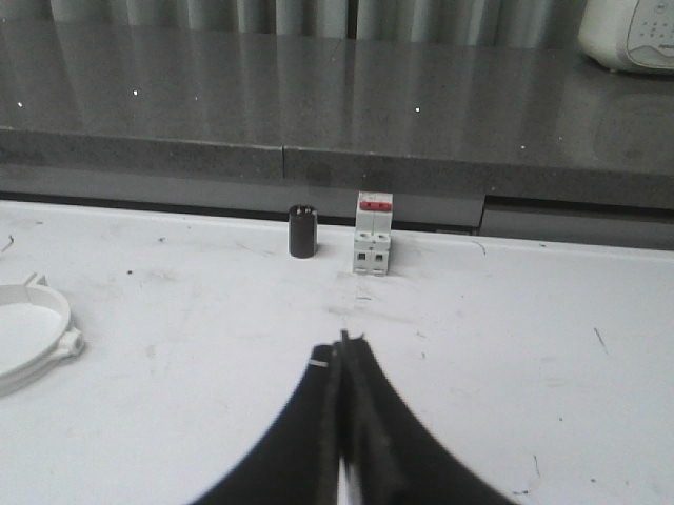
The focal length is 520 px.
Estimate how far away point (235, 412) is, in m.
0.379
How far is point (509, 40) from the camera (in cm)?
114.5
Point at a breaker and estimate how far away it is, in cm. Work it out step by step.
Position in the image: (375, 205)
Edges: (370, 272), (375, 192)
Span in the image = sqrt((375 - 370)^2 + (272 - 192)^2) = 80 px
Actual span: about 8.3 cm
Distance from the camera = focal length * actual span / span in the image = 520 * 8.3 / 80 = 54.0 cm
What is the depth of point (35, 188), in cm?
62.7
